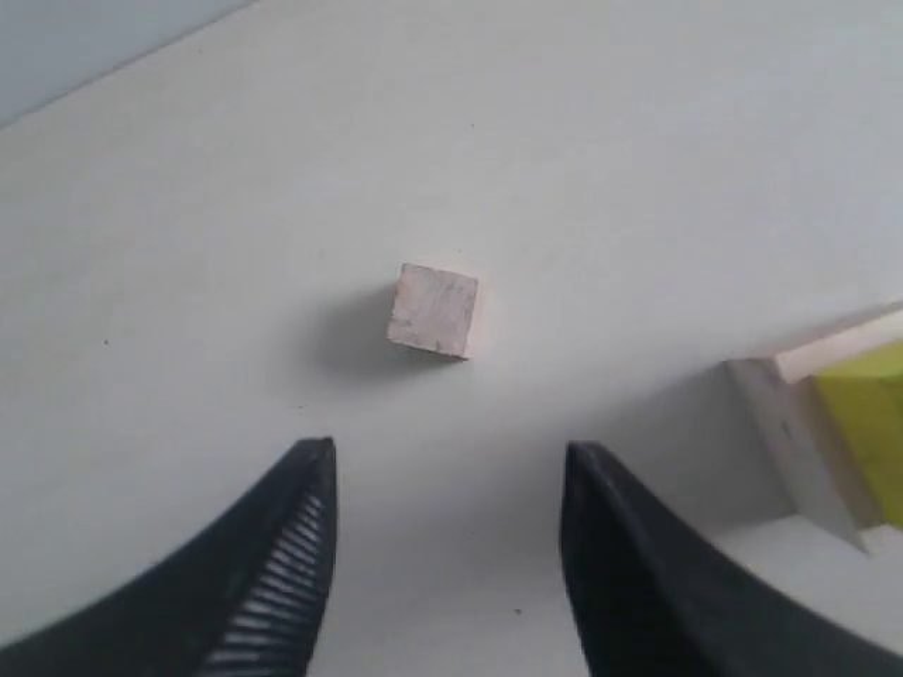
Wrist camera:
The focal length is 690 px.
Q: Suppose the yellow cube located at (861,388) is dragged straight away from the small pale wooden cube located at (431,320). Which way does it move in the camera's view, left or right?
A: Right
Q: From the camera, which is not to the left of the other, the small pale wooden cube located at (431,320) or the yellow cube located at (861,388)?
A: The yellow cube
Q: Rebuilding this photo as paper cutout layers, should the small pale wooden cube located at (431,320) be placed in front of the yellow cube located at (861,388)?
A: No
